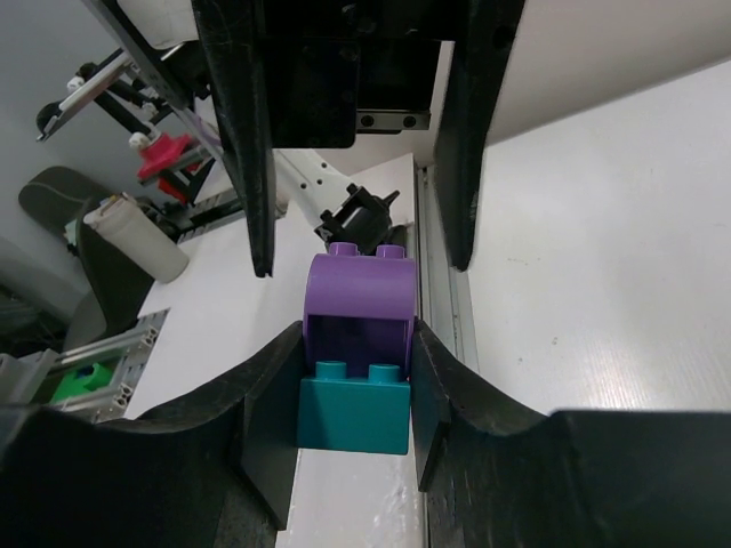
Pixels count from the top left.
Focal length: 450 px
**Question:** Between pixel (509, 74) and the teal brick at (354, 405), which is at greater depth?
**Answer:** Pixel (509, 74)

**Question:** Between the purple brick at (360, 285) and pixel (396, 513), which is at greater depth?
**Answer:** Pixel (396, 513)

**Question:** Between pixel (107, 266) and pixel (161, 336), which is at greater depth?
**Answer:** Pixel (107, 266)

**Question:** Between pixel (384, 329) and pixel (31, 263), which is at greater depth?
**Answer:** Pixel (31, 263)

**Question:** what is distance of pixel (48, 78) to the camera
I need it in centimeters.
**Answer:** 226.6 centimeters

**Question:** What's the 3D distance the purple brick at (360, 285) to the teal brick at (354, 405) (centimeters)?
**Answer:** 3.4 centimeters

